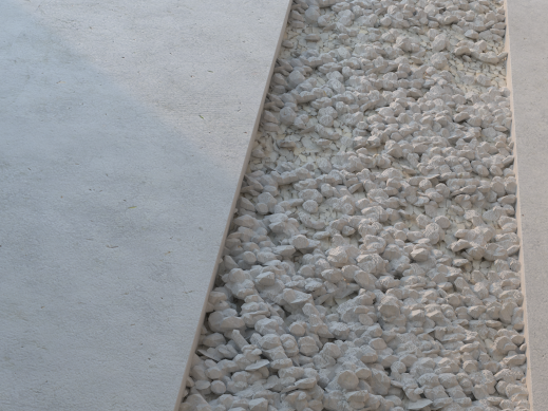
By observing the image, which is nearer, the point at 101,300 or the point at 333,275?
the point at 101,300

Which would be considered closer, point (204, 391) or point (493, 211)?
point (204, 391)

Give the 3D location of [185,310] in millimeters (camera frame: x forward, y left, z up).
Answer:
(2222, 210, -249)

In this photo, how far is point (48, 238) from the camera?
2.35m

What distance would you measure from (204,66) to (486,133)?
96 cm

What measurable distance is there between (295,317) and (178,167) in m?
0.55

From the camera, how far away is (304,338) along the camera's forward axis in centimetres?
227

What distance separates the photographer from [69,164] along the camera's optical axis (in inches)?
101

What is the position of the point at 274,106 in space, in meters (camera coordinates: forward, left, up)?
(3.07, 0.00, 0.32)

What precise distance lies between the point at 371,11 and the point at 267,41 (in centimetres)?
64

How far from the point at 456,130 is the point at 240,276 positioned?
1060 mm

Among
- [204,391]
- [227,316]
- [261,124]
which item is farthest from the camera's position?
[261,124]

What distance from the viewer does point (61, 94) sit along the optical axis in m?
2.80

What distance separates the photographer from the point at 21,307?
217 centimetres

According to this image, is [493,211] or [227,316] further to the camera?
[493,211]

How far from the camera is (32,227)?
2.37 meters

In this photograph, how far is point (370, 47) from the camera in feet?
11.1

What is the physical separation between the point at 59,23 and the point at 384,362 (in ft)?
5.15

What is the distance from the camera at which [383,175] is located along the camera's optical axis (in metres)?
2.84

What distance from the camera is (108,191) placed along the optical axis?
2.51 meters

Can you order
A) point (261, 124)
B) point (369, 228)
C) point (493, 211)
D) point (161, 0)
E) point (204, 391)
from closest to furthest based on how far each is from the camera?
point (204, 391) → point (369, 228) → point (493, 211) → point (261, 124) → point (161, 0)

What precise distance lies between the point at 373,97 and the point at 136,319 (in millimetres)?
1333

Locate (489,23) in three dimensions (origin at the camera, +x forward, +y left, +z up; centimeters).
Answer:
(366, -84, 71)
